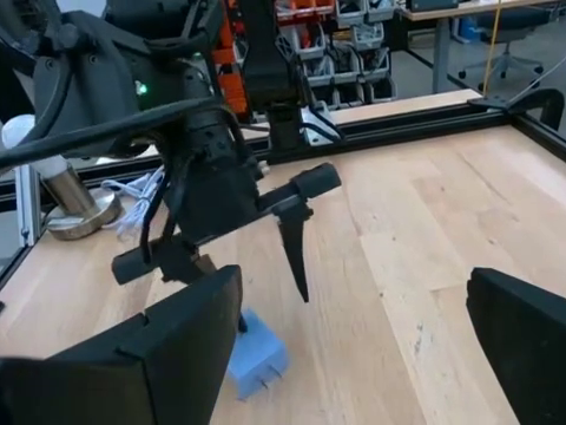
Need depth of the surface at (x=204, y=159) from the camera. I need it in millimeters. 249 mm
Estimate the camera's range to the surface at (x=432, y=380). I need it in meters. 0.277 m
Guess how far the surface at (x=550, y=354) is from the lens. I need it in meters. 0.068 m
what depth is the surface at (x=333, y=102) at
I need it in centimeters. 224.1 cm
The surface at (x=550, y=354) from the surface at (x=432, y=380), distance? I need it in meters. 0.239 m
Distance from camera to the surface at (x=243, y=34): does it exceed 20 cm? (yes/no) Yes
